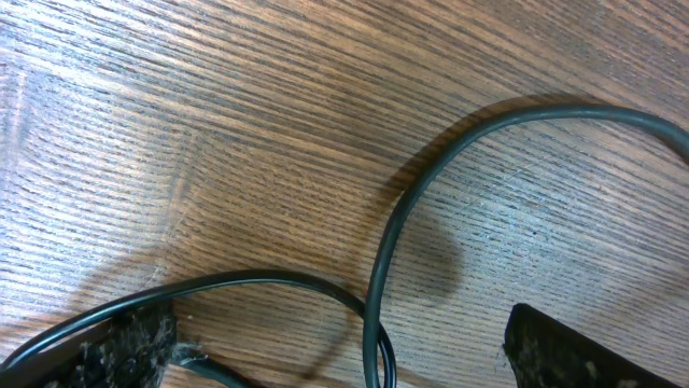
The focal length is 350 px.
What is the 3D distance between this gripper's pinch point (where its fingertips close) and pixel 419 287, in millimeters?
27

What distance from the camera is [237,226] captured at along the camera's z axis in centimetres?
9.3

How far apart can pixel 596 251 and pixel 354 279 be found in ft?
0.27

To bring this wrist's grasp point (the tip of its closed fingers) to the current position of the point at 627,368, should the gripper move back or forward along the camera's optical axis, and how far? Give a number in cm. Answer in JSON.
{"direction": "back", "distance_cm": 3.3}

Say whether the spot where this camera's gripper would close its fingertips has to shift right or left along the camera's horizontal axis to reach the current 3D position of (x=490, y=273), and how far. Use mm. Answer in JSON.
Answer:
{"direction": "right", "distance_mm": 47}

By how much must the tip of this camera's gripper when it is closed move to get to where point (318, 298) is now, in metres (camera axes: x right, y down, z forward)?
(-0.007, -0.003, 0.008)

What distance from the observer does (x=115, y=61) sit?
77 millimetres

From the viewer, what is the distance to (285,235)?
0.313 feet

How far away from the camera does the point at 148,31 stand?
7.6 centimetres

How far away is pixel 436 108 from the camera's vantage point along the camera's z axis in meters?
0.09

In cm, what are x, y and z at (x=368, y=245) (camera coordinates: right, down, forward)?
(0.7, 1.4, 10.0)

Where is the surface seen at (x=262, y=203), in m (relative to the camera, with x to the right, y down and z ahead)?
(-0.022, 0.002, 0.092)

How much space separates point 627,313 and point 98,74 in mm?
178

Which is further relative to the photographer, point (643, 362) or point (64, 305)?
point (643, 362)

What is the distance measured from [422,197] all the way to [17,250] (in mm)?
105

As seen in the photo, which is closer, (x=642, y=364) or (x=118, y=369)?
(x=118, y=369)

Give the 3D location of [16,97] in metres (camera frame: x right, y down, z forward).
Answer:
(-0.072, -0.021, 0.076)

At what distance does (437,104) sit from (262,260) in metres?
0.06

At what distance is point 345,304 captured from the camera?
10.4 cm

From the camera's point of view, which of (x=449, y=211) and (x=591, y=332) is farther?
(x=591, y=332)

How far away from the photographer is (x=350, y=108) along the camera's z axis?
0.09 m

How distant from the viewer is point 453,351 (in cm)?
11.8

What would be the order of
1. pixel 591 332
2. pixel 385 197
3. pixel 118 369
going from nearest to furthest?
pixel 118 369, pixel 385 197, pixel 591 332

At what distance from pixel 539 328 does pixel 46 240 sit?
0.12 meters

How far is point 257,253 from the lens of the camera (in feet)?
0.32

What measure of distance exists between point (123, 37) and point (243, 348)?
0.288 ft

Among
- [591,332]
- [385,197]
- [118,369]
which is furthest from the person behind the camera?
[591,332]
